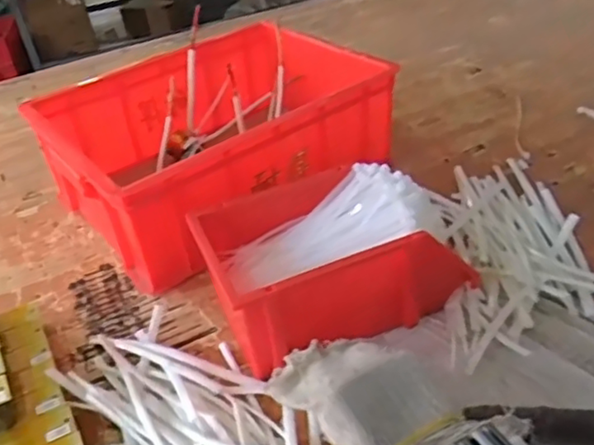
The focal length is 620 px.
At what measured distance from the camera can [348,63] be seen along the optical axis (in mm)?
901

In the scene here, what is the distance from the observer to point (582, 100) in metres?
1.085

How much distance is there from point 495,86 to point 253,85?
1.473ft

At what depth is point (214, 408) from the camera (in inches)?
21.54

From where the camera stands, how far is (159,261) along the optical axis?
68.8 centimetres

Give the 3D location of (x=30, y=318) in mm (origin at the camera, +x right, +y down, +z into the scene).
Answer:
(-280, 101, 655)

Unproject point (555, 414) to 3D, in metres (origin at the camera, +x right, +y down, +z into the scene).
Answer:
(0.210, 0.156, 0.504)

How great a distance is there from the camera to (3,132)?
43.89 inches

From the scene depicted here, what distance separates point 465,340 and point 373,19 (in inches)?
44.29

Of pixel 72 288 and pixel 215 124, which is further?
pixel 215 124

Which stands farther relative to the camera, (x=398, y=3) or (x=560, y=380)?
(x=398, y=3)

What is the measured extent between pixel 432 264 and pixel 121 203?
31.4cm

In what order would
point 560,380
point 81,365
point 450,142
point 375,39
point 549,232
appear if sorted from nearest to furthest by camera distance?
point 560,380 → point 81,365 → point 549,232 → point 450,142 → point 375,39

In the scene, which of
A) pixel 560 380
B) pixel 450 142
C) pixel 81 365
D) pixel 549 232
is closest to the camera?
pixel 560 380

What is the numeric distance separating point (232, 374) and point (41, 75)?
3.295 ft

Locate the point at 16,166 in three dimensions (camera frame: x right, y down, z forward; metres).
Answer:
(-0.454, -0.091, 1.005)

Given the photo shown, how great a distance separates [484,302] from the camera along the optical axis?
62.6 cm

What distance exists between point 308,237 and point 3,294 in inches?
14.63

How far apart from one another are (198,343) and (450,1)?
1.304 metres

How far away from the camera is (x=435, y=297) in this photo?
61.2cm

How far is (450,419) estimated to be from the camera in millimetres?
402

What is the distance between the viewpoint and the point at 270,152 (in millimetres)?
734

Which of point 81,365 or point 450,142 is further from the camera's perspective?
point 450,142
